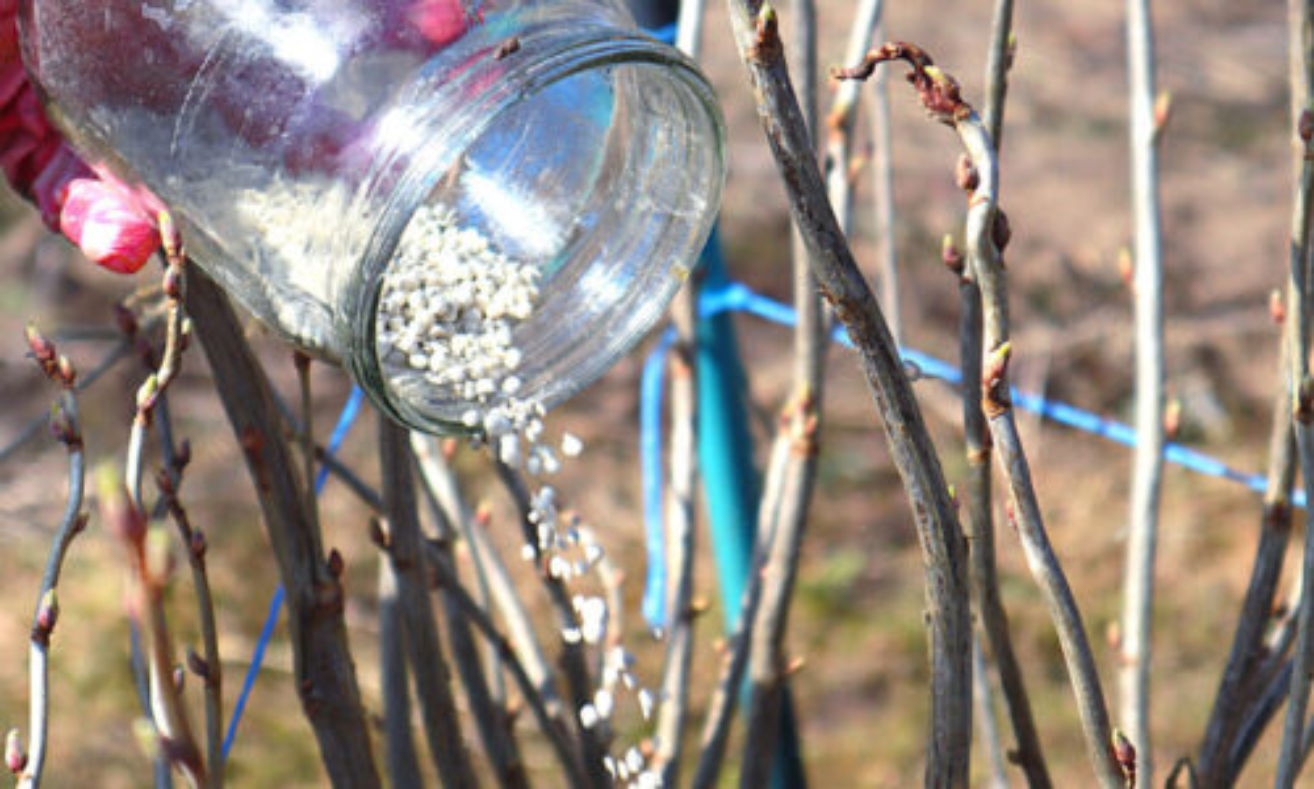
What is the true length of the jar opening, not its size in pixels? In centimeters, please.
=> About 8.6 centimetres.
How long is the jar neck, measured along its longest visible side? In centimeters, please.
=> About 6.9 centimetres.
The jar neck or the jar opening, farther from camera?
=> The jar opening.
